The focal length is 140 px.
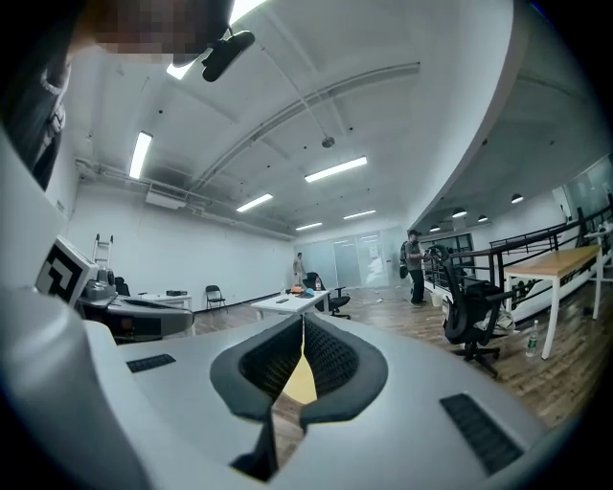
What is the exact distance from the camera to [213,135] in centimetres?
196.6

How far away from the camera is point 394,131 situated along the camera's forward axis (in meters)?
2.357

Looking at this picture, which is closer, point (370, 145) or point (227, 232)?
point (370, 145)

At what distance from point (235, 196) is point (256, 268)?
277.9 centimetres

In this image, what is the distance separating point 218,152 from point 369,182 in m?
4.443

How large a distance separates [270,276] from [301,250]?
6.125ft

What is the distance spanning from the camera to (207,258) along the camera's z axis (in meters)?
3.925

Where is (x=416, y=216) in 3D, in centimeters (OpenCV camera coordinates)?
(340.7, -79.8, 373.5)

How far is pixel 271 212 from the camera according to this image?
603.4 centimetres

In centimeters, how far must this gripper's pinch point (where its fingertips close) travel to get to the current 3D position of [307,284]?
281.4

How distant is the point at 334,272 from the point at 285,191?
3787mm

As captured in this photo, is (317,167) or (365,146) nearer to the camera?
(365,146)

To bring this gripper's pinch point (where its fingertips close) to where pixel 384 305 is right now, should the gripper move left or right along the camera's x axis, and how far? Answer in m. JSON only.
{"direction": "right", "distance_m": 1.945}

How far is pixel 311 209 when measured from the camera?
6.568 m

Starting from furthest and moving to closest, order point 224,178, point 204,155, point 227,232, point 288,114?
point 227,232 > point 224,178 > point 204,155 > point 288,114

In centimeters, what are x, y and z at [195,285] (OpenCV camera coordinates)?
(-305.6, 121.1, 347.1)

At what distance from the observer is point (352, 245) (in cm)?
584.1

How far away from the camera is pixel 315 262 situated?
644.1 centimetres

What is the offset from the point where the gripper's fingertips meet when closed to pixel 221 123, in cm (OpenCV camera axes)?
(-134.6, -201.9, 169.3)

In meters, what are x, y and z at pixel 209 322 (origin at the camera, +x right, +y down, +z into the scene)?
(-2.161, 1.833, 2.728)

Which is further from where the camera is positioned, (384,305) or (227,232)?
(227,232)

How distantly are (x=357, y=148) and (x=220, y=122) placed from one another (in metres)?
2.903

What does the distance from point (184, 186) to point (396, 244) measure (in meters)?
7.309

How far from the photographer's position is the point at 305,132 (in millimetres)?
2466

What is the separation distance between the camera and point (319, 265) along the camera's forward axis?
6.356 metres

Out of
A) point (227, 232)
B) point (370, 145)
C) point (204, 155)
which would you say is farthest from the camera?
point (227, 232)

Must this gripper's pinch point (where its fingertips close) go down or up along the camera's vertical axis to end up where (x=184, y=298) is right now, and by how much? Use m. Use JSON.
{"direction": "down", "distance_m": 0.864}
